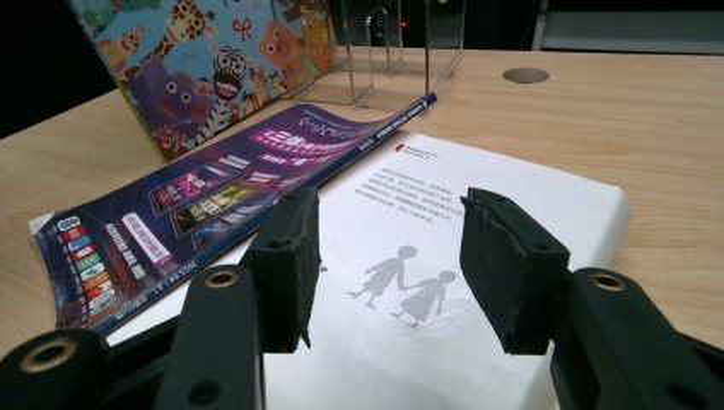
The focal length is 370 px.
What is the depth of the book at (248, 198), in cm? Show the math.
Actual size: about 22.0 cm
Endpoints: (51, 285), (383, 139)
Size in the image = sqrt((383 - 51)^2 + (285 - 139)^2) = 363 px
Depth = focal length * actual size / size in the image = 370 * 22.0 / 363 = 22.4 cm
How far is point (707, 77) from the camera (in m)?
0.37
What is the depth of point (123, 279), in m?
0.21
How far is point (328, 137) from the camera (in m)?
0.33
